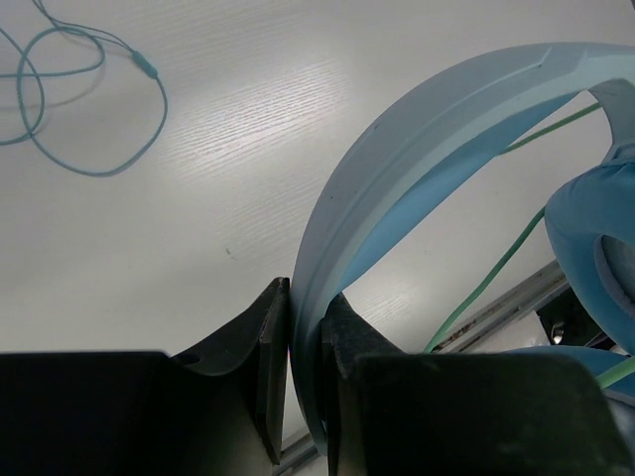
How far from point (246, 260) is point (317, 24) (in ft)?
0.849

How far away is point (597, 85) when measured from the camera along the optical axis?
4.08 inches

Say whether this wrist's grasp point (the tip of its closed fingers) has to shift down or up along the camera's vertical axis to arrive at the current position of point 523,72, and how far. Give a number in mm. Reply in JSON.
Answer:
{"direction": "up", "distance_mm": 57}

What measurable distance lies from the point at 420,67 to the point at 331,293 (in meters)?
0.417

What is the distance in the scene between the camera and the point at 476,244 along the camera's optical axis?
17.90 inches

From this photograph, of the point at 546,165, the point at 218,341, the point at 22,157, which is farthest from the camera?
the point at 546,165

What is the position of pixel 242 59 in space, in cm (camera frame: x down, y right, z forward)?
(-18.1, -7.7, 38.1)

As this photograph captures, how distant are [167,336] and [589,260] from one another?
1.059 ft

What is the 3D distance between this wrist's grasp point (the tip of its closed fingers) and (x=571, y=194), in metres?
0.110

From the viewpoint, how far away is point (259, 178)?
381mm

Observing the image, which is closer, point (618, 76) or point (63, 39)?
point (618, 76)

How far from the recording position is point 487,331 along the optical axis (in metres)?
0.453

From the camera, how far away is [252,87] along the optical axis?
0.383m

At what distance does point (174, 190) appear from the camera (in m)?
0.357

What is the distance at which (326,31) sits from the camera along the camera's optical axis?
41.0 centimetres

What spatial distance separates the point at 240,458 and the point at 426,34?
49.1 cm

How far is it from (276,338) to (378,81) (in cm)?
39.2

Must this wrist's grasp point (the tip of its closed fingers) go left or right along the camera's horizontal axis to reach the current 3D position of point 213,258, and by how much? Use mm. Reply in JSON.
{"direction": "left", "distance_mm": 94}

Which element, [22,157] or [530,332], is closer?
[22,157]

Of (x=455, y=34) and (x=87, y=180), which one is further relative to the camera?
(x=455, y=34)

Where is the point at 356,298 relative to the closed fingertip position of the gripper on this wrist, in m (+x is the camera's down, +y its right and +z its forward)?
(0.042, 0.044, 0.256)

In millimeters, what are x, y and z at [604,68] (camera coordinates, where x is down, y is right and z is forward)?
(-42, 69, 93)

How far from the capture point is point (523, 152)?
48.3cm

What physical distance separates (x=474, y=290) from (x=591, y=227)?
315mm

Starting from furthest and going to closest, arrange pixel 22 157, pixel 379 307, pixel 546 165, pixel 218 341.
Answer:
pixel 546 165
pixel 379 307
pixel 22 157
pixel 218 341

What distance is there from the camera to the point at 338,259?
0.099m

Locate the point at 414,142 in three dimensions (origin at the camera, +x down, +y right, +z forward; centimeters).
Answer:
(-2.4, 2.3, 9.4)
